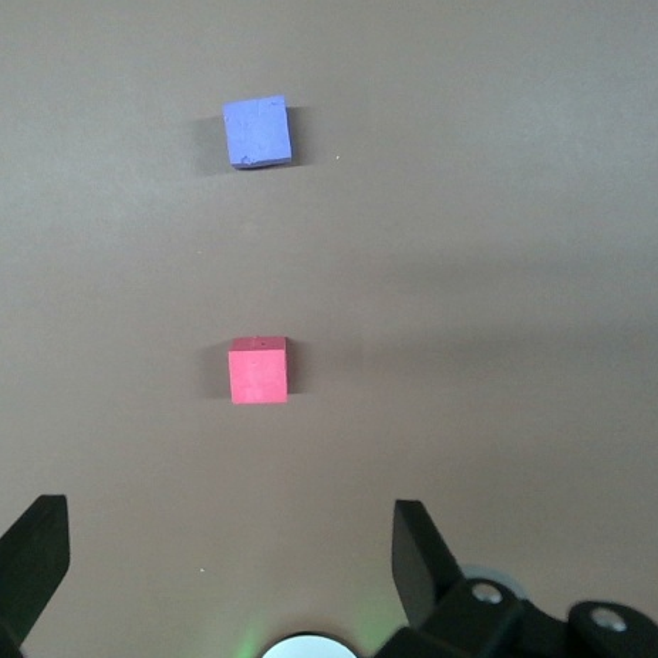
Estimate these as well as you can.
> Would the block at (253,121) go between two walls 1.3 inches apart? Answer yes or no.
No.
